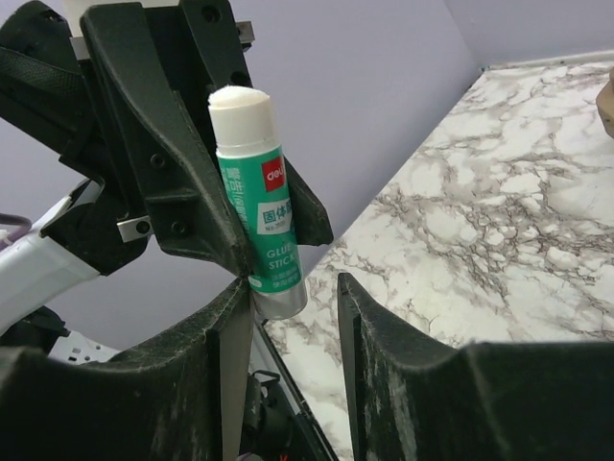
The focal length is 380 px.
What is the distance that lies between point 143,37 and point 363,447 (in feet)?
0.515

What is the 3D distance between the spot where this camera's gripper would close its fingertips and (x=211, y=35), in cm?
10.8

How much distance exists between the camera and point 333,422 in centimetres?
51.6

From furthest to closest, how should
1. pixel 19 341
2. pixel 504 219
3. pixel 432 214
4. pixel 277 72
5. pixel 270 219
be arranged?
pixel 277 72, pixel 432 214, pixel 504 219, pixel 19 341, pixel 270 219

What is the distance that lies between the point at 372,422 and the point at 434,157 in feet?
2.373

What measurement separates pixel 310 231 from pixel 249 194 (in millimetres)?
23

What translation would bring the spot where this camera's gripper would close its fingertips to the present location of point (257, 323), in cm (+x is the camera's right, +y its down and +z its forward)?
(-10.3, 16.7, 63.3)

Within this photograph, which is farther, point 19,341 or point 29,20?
point 19,341

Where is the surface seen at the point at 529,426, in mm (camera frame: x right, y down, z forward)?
(18, 16, 30)

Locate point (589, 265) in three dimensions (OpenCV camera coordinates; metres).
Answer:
(0.313, 0.036, 0.416)

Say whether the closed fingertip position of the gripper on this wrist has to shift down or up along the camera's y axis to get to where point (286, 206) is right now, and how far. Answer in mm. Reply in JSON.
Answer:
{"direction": "up", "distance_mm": 28}

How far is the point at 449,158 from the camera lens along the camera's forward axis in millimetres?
692

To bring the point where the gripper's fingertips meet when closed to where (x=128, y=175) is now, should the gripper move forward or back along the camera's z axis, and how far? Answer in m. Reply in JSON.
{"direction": "forward", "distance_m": 0.024}

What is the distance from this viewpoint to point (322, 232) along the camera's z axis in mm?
119

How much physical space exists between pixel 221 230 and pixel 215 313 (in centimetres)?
2.6

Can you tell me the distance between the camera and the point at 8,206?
577 mm

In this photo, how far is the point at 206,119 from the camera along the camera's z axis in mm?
165

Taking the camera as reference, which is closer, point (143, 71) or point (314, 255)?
point (143, 71)

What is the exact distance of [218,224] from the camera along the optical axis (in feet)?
0.377

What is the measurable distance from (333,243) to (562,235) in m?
0.425

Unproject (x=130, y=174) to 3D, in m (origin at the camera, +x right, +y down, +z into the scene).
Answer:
(-0.083, -0.027, 0.173)

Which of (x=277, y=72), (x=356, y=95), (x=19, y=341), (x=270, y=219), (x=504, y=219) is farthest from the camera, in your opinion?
(x=356, y=95)

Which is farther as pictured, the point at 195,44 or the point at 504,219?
the point at 504,219

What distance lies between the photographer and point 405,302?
0.558m

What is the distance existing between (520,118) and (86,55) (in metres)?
0.666

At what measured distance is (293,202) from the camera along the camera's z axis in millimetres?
120

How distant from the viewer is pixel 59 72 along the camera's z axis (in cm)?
20.5
